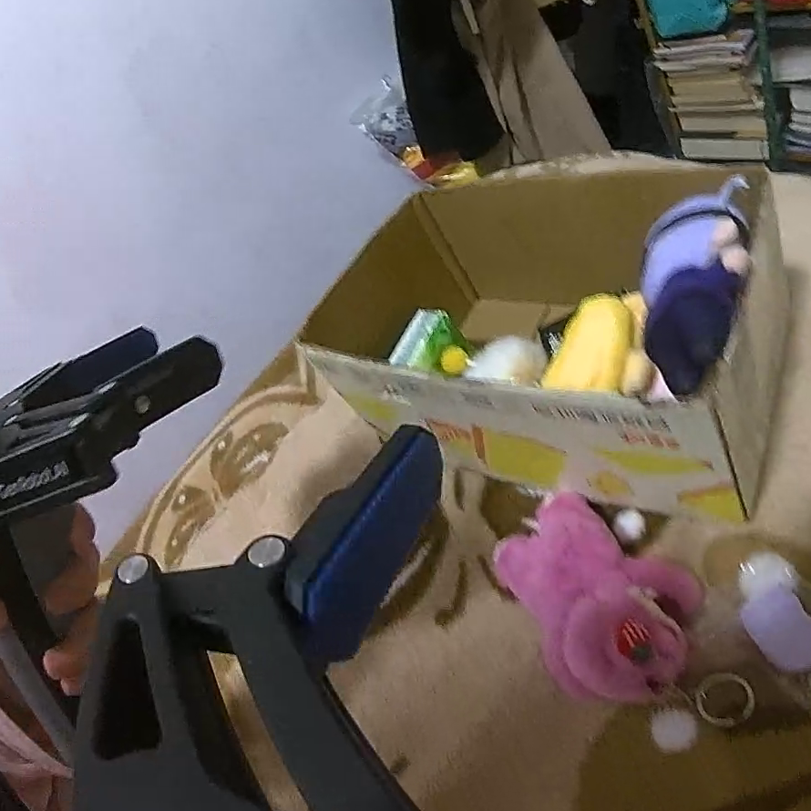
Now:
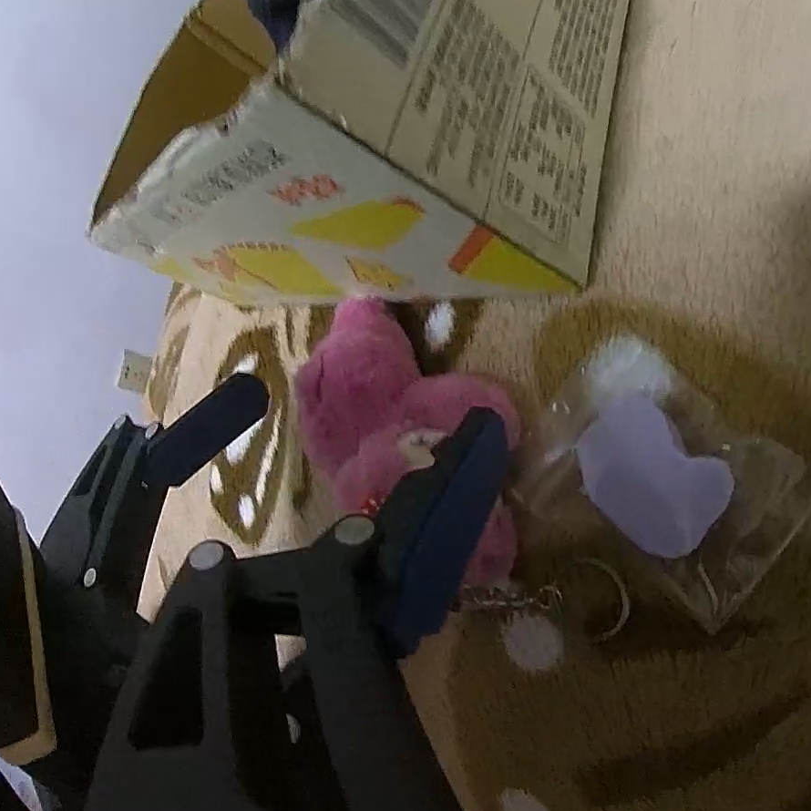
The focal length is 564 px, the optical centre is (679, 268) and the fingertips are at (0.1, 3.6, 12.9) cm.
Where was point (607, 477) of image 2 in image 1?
[763, 625]
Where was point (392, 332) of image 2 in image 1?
[603, 522]
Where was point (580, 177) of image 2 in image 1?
[758, 458]
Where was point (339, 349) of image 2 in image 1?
[580, 528]
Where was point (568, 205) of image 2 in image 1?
[750, 473]
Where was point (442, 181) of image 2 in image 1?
[734, 460]
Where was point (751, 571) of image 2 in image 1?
out of view
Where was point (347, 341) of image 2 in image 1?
[582, 521]
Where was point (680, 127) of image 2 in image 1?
out of view
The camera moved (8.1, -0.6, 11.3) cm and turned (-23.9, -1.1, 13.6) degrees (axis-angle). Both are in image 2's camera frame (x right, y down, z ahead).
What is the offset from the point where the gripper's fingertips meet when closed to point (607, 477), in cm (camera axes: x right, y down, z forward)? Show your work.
Same point in image 1: (763, 625)
Lens distortion: too large to triangulate
Estimated depth: about 13.2 cm
Right of the camera: about -1.8 cm
Down from the camera: about 5.2 cm
From the fingertips = (right, down, depth) - fingertips = (-1.8, 5.2, 13.2) - (0.1, 3.6, 12.9) = (-1.9, 1.6, 0.3) cm
Would the fingertips close on that exact spot? maybe
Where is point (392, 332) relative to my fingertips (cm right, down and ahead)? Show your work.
Same point in image 1: (603, 522)
Lens distortion: too large to triangulate
Estimated depth: about 17.1 cm
Right of the camera: about -9.6 cm
Down from the camera: about 2.1 cm
From the fingertips = (right, down, depth) - fingertips = (-9.6, 2.1, 17.1) - (0.1, 3.6, 12.9) = (-9.7, -1.5, 4.2) cm
Would the fingertips close on that exact spot? no
